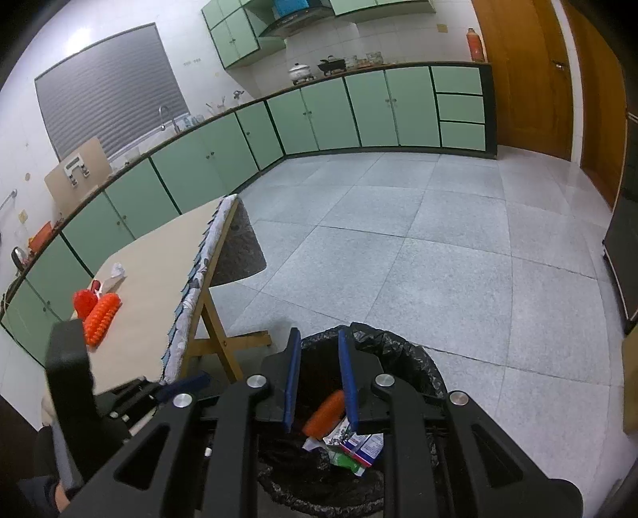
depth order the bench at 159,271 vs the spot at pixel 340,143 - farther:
The spot at pixel 340,143
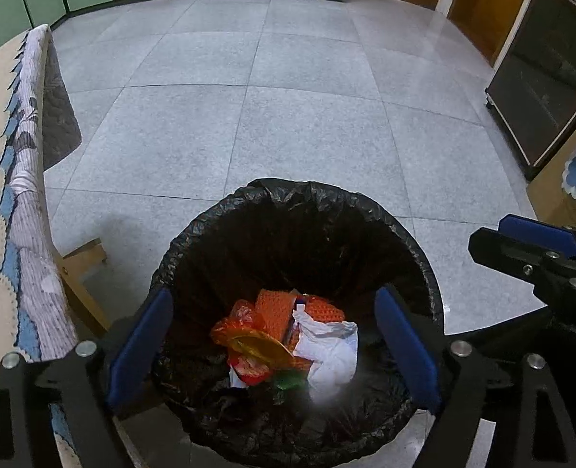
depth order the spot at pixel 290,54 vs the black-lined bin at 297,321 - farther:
The spot at pixel 290,54
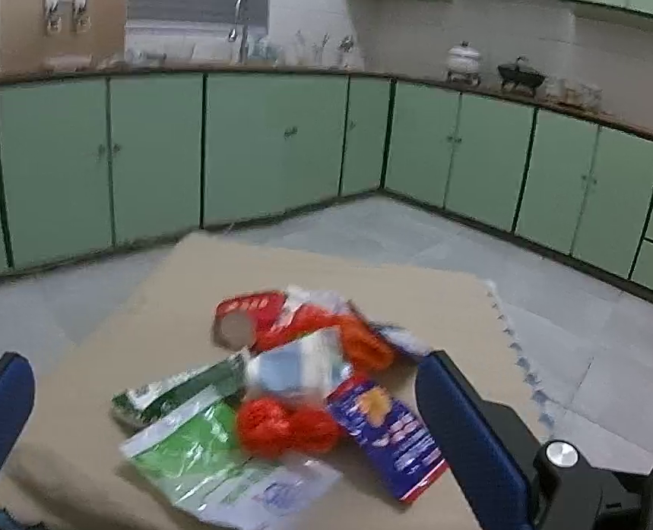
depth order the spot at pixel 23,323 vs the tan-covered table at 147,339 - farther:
The spot at pixel 23,323
